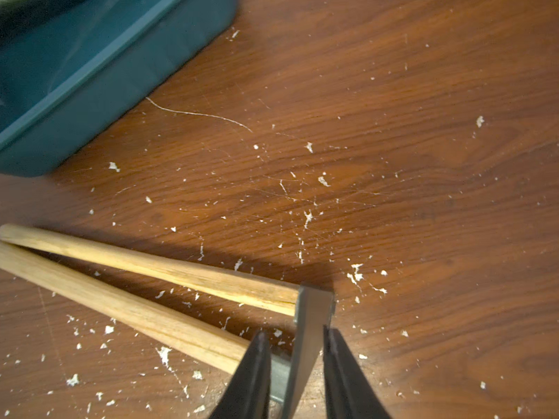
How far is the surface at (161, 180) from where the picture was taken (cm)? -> 27.1 cm
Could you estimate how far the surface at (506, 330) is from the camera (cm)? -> 18.3 cm
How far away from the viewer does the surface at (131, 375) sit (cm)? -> 24.4 cm
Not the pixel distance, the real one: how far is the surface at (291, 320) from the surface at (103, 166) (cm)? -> 27.5 cm
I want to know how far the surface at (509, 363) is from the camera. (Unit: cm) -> 17.9 cm
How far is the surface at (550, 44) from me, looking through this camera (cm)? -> 20.5 cm
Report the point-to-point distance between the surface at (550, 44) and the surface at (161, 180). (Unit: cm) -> 40.3 cm
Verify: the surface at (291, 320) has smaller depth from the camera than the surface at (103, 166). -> Yes
